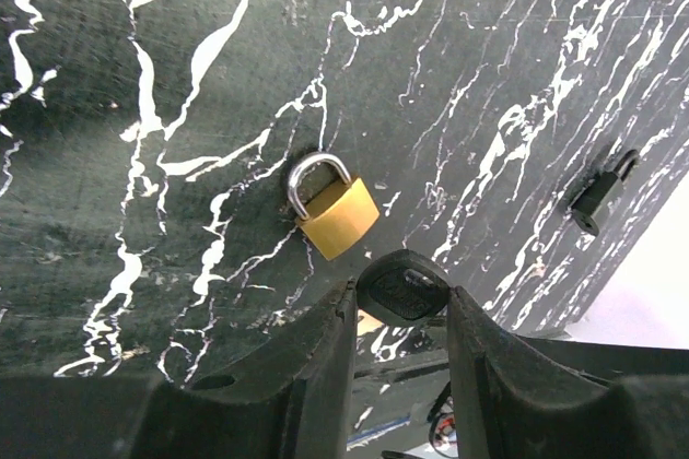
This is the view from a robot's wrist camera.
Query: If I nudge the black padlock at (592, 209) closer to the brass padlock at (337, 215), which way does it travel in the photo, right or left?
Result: Left.
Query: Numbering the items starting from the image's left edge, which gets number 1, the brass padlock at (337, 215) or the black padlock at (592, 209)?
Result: The brass padlock.
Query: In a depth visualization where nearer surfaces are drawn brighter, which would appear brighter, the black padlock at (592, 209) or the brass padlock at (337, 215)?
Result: The brass padlock.
